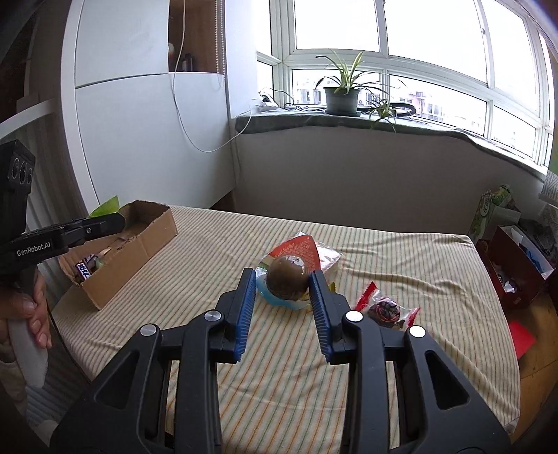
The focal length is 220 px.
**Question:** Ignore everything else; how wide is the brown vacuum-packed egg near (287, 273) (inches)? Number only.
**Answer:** 0.9

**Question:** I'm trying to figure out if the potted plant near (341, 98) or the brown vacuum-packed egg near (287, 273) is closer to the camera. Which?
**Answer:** brown vacuum-packed egg

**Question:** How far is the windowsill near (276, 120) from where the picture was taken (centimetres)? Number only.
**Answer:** 76.0

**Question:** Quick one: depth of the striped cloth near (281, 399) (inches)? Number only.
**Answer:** 6.5

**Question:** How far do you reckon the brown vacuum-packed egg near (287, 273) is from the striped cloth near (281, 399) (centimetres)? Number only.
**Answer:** 16.3

